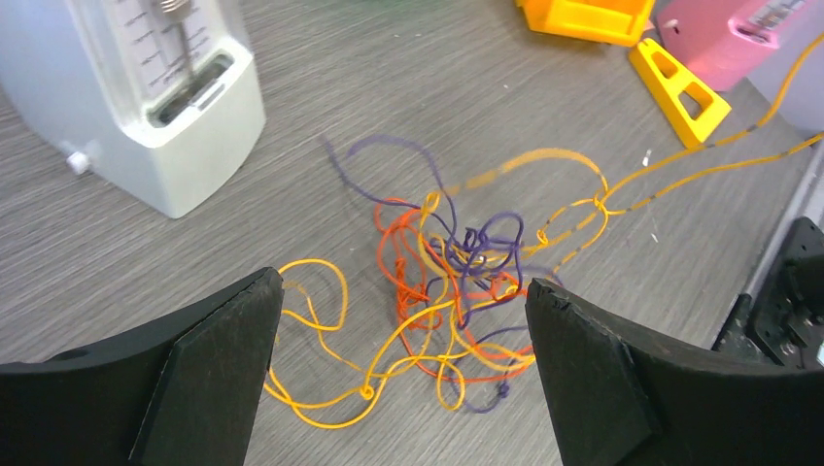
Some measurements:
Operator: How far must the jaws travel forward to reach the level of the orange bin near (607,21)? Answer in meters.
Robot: 0.343 meters in the pointing direction.
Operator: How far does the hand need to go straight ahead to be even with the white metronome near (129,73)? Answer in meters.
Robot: Still 0.081 meters.
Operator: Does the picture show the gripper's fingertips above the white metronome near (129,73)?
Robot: No.
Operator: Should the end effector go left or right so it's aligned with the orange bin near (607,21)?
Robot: Going by the photo, right.
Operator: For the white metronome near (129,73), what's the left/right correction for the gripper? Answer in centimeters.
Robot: That's 11.4 centimeters to the left.
